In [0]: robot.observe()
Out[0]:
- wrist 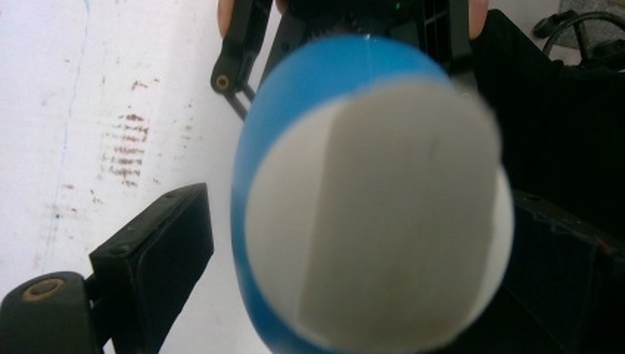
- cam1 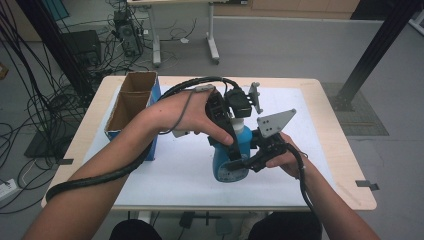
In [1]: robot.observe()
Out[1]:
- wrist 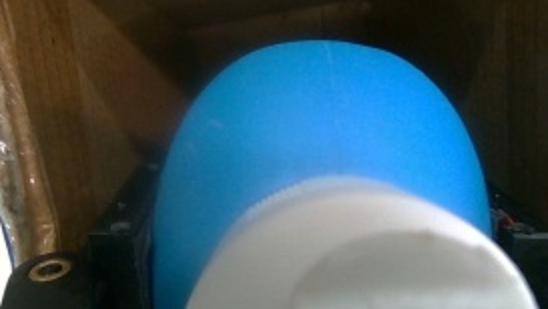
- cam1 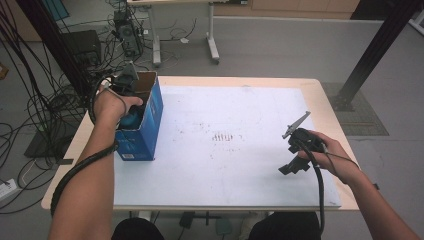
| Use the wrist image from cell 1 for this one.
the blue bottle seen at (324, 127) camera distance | 3 in |
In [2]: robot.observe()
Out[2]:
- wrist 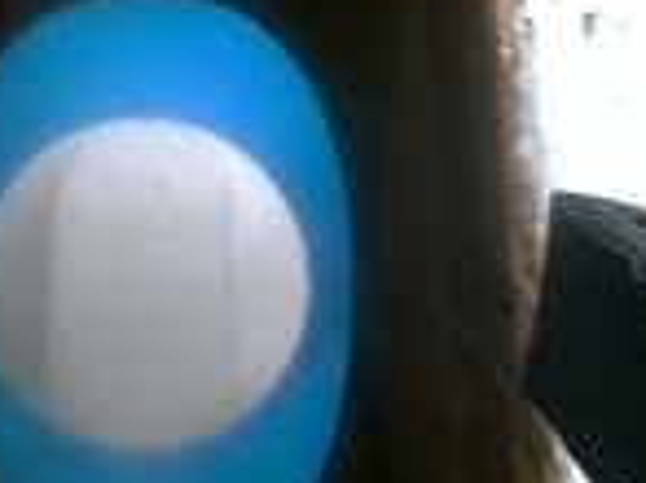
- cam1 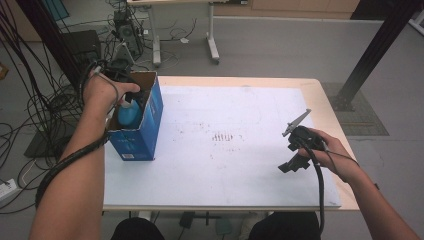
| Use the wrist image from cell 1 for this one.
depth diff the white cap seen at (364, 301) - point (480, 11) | -2 in |
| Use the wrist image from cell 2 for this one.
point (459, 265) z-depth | 6 in |
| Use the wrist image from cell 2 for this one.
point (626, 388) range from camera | 4 in |
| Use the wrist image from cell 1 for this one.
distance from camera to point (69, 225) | 3 in |
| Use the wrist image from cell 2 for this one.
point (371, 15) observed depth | 7 in |
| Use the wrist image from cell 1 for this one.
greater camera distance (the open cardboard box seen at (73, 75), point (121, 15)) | Point (121, 15) |
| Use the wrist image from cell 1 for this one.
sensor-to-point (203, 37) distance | 9 in |
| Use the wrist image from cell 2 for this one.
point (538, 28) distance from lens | 12 in |
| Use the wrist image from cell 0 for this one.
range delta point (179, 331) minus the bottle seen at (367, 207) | 11 in |
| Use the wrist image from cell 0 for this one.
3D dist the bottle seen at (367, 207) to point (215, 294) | 12 in |
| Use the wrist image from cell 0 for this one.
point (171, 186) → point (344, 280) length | 12 in |
